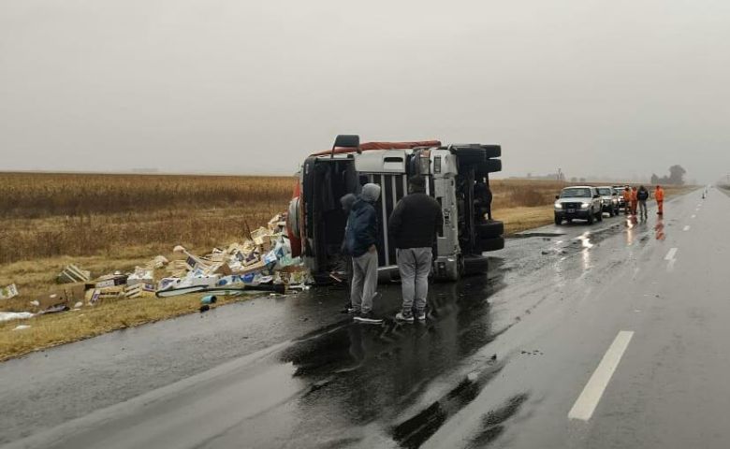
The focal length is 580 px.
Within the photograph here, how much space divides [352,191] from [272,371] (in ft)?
20.9

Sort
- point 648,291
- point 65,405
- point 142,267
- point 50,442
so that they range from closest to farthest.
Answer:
point 50,442
point 65,405
point 648,291
point 142,267

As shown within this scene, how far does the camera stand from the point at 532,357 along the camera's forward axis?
612cm

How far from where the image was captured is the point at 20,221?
32469mm

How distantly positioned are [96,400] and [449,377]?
3310 mm

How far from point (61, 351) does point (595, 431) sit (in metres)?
6.34

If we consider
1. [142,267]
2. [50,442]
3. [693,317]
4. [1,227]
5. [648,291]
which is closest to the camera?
[50,442]

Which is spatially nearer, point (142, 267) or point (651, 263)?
point (651, 263)

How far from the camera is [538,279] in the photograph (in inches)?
448

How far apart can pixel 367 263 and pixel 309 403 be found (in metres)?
3.52

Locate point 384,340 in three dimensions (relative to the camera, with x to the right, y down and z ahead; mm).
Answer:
(235, 1415, 7117)

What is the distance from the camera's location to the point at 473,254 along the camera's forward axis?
12695 mm

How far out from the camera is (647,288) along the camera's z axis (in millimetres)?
9867

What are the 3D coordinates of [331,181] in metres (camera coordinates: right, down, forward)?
(-0.68, -0.90, 11.97)

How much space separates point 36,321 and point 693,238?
59.6 feet

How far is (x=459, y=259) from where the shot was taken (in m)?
11.7

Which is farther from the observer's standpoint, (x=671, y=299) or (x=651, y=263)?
(x=651, y=263)

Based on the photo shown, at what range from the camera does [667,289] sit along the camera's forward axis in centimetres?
973

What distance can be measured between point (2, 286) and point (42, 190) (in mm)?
29151

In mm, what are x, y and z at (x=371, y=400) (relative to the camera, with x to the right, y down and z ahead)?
(53, 1525, 5023)

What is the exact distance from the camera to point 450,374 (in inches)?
222

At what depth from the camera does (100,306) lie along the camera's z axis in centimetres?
1165

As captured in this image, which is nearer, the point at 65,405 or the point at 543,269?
the point at 65,405
